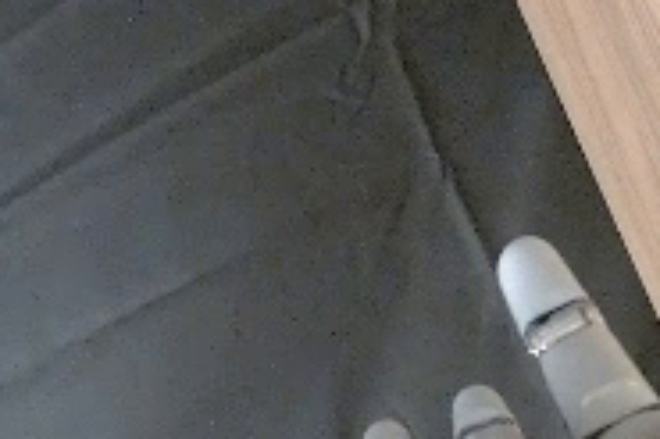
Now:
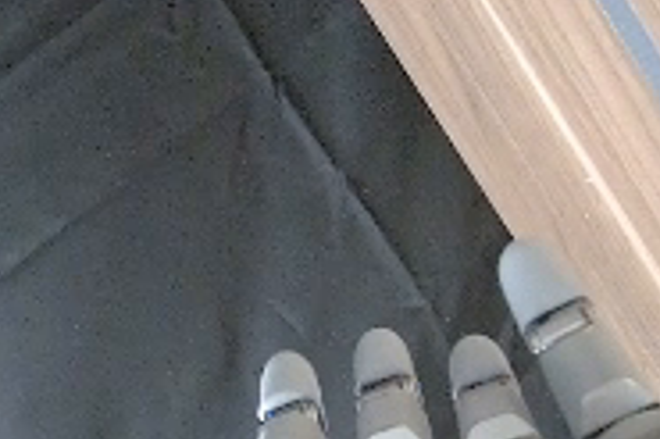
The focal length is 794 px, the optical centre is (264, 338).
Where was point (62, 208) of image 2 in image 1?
[192, 260]
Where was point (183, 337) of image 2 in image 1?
[294, 422]
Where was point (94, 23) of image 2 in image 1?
[261, 71]
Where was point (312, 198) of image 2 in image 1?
[462, 300]
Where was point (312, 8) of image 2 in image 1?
[500, 93]
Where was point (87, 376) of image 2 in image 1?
out of view
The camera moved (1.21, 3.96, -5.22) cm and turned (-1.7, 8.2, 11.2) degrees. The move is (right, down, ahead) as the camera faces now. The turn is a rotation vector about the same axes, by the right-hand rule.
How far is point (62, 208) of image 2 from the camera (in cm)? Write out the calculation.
Match in image 1: (192, 260)
Lens distortion: small, but non-square pixels can throw off triangulation
Estimated depth ≈ 57.1 cm
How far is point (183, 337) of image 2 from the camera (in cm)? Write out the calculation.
Match in image 1: (294, 422)
Lens distortion: small, but non-square pixels can throw off triangulation
Estimated depth ≈ 58.7 cm
